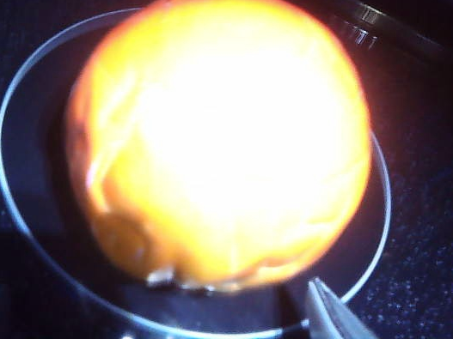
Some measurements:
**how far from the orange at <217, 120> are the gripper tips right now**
Approx. 4.7 cm.

